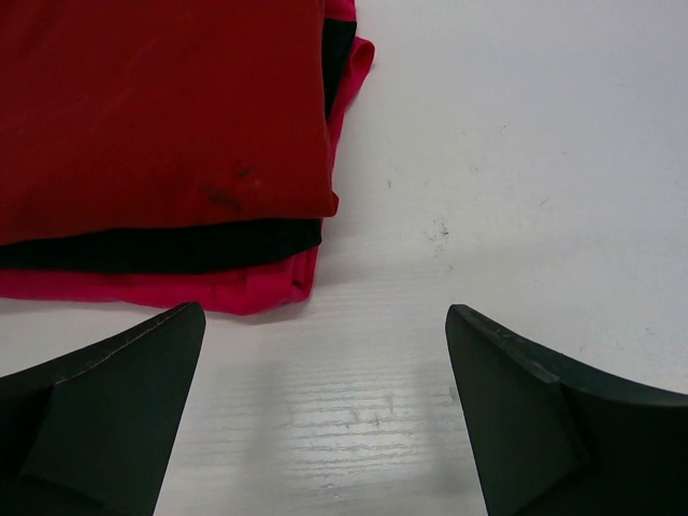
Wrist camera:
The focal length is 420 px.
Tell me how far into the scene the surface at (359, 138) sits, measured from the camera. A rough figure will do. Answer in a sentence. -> Relative to the camera, the surface at (359, 138) sits at a depth of 26cm.
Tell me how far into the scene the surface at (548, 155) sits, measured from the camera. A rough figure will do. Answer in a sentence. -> Relative to the camera, the surface at (548, 155) sits at a depth of 25cm.
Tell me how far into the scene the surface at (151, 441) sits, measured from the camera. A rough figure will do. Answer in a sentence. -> Relative to the camera, the surface at (151, 441) sits at a depth of 11cm.
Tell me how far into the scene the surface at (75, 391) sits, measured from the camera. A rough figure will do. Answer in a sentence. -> Relative to the camera, the surface at (75, 391) sits at a depth of 8cm.
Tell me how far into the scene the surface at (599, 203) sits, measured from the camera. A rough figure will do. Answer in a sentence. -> Relative to the camera, the surface at (599, 203) sits at a depth of 23cm.
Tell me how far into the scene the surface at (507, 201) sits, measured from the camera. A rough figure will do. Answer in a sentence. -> Relative to the camera, the surface at (507, 201) sits at a depth of 24cm.
